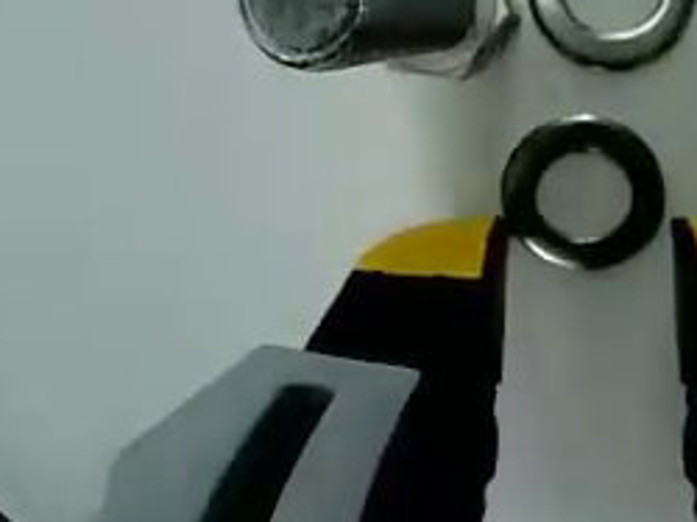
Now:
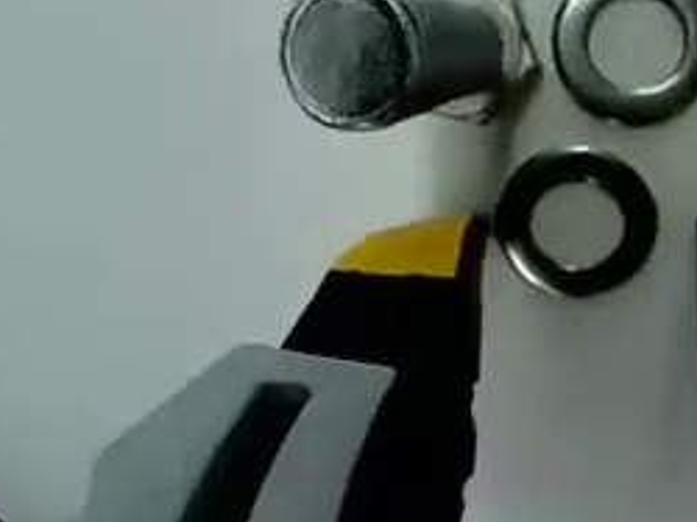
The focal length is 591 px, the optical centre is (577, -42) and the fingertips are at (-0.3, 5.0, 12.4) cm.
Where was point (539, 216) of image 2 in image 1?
[546, 189]
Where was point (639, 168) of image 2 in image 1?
[643, 134]
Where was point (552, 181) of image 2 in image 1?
[557, 152]
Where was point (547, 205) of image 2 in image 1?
[553, 177]
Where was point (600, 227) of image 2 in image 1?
[608, 197]
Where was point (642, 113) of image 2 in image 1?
[625, 58]
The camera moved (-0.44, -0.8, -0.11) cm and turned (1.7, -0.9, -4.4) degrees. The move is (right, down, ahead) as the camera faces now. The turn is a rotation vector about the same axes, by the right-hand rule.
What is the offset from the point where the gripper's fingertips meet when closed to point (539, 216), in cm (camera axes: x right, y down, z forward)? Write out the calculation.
Same point in image 1: (546, 189)
Lens distortion: too large to triangulate
Depth by eye ≈ 13.0 cm
Right of the camera ≈ -0.9 cm
Down from the camera ≈ 6.1 cm
From the fingertips = (right, down, depth) - fingertips = (-0.9, 6.1, 13.0) - (-0.3, 5.0, 12.4) = (-0.6, 1.1, 0.6) cm
Between the fingers? maybe
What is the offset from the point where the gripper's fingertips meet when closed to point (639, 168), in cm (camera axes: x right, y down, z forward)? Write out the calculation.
Same point in image 1: (643, 134)
Lens distortion: too large to triangulate
Depth by eye ≈ 13.1 cm
Right of the camera ≈ 1.4 cm
Down from the camera ≈ 4.9 cm
From the fingertips = (right, down, depth) - fingertips = (1.4, 4.9, 13.1) - (-0.3, 5.0, 12.4) = (1.7, -0.1, 0.7) cm
Between the fingers? maybe
